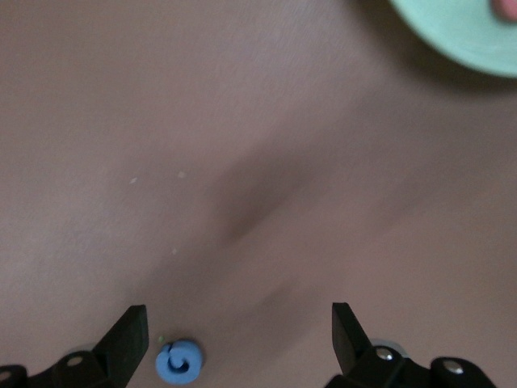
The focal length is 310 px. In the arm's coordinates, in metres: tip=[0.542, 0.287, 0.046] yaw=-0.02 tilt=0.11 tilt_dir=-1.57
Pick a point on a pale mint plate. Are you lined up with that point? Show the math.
Pale mint plate: pixel (464, 28)
Where the gripper would land: (243, 265)
Error right in the picture ~ 0.127 m
Error up in the picture ~ 0.147 m
Picture right, in the arm's axes = (cos(yaw), sin(yaw)) = (cos(-0.02), sin(-0.02)) = (1.000, -0.020)
Picture up, in the arm's axes = (-sin(yaw), cos(yaw)) = (0.020, 1.000)
Move = error right * picture right + error up * picture up = 0.127 * (1.000, -0.020) + 0.147 * (0.020, 1.000) = (0.130, 0.144) m
Goal = tip + move = (0.542, 0.287) + (0.130, 0.144) = (0.672, 0.431) m
Distance to move = sqrt(0.130**2 + 0.144**2) = 0.194 m
Lined up (within 0.02 m)? 0.194 >= 0.02, so no
